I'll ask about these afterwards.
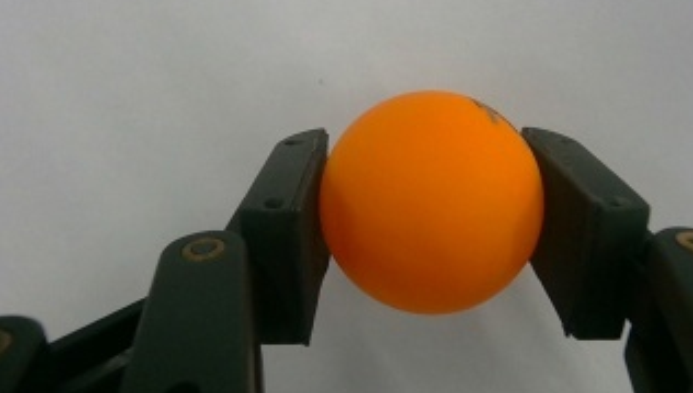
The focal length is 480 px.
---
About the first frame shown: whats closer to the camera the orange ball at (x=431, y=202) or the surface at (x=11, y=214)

orange ball at (x=431, y=202)

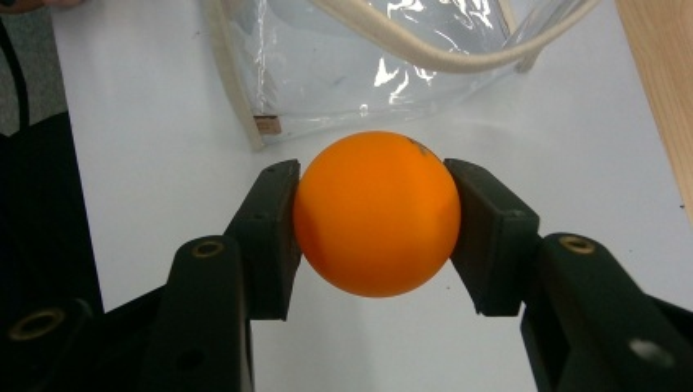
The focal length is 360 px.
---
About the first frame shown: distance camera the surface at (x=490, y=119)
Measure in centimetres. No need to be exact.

9

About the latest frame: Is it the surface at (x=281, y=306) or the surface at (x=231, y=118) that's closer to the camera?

surface at (x=281, y=306)

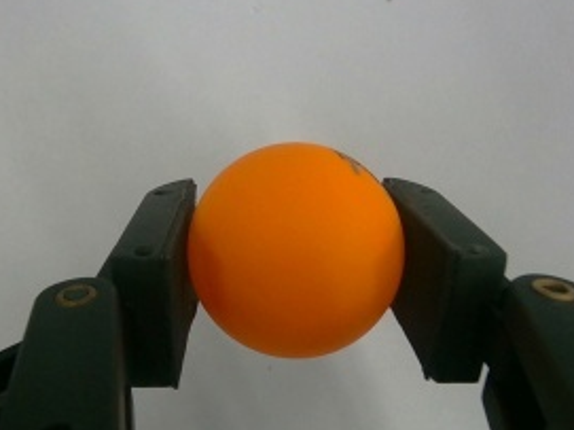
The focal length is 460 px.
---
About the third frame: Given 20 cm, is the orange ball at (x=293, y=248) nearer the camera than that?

Yes

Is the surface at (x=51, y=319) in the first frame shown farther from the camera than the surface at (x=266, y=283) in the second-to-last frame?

Yes

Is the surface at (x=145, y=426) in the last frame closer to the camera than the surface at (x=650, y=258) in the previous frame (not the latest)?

Yes

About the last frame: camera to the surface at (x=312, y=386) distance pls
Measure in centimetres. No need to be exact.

18

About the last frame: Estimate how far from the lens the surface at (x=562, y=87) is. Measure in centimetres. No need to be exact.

18

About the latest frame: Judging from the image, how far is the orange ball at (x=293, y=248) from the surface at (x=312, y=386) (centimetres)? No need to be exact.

11

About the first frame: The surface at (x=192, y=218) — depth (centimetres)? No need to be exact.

15

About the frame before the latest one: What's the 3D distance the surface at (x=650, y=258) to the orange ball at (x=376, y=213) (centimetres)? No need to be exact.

32

